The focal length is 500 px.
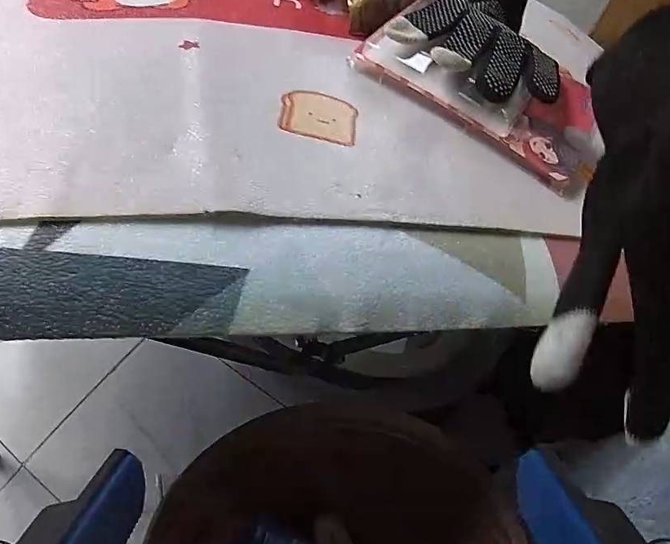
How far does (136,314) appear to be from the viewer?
0.533ft

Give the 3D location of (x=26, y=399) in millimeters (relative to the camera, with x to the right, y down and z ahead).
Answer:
(-415, 164, 567)

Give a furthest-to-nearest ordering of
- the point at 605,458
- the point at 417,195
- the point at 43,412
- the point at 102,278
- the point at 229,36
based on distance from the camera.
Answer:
the point at 43,412 → the point at 605,458 → the point at 229,36 → the point at 417,195 → the point at 102,278

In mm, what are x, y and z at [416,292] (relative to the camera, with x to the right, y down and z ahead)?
(33, 8, 203)

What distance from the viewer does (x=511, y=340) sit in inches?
25.02

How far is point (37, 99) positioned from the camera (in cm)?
20.3

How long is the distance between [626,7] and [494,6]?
19.34 inches

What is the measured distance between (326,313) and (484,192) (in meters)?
0.12

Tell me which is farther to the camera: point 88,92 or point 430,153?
point 430,153

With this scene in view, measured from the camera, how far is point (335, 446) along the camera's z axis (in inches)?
13.84

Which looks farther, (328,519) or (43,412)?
(43,412)

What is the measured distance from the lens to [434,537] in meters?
0.36

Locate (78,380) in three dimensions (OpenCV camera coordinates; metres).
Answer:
(-0.350, 0.143, 0.610)

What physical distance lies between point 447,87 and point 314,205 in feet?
0.46

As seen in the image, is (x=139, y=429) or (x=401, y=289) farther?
(x=139, y=429)

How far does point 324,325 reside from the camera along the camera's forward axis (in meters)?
0.19

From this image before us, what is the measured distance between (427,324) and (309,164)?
3.44 inches

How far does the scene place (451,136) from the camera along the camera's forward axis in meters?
0.28

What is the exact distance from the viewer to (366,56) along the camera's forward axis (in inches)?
11.43

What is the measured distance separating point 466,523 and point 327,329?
24.4 centimetres

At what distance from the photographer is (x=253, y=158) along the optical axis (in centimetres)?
21.5

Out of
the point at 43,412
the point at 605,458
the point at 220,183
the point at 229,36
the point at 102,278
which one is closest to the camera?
the point at 102,278

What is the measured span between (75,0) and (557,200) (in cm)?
33.9
